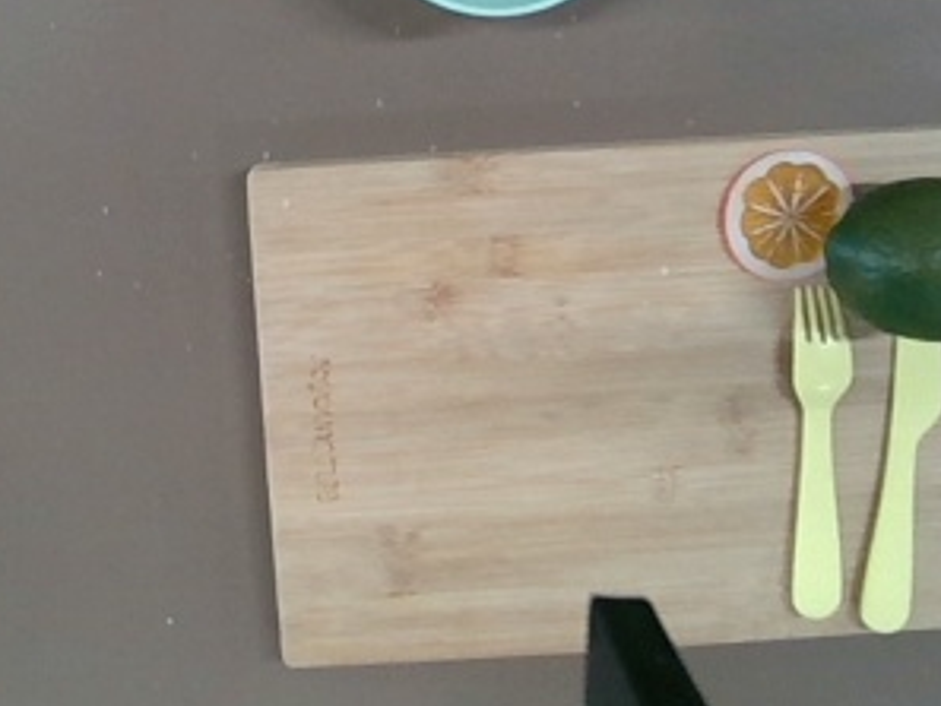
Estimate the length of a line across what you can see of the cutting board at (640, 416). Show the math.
Physical size: about 21.3 cm
Opposite edges: (624, 147), (651, 599)
Size in the image = sqrt((651 - 624)^2 + (599 - 147)^2) = 453 px
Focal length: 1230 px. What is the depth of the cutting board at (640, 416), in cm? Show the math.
Depth = focal length * physical size / size in the image = 1230 * 21.3 / 453 = 57.8 cm
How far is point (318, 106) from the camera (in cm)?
54.0
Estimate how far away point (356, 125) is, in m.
0.541
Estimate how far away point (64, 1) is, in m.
0.532
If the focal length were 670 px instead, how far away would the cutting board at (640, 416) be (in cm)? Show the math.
Depth = focal length * physical size / size in the image = 670 * 21.3 / 453 = 31.5 cm
